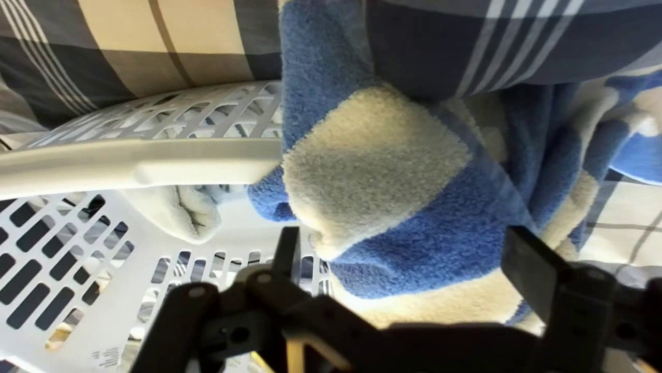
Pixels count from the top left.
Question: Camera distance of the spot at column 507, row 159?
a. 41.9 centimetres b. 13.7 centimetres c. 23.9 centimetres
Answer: c

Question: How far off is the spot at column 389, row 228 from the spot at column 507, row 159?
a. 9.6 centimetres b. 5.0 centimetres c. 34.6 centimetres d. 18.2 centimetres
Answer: a

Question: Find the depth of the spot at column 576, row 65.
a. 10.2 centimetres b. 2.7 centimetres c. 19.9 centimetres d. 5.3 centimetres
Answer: c

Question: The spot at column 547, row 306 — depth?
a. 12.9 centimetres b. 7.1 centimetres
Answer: a

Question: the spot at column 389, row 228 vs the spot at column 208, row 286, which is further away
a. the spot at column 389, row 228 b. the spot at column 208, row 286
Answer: a

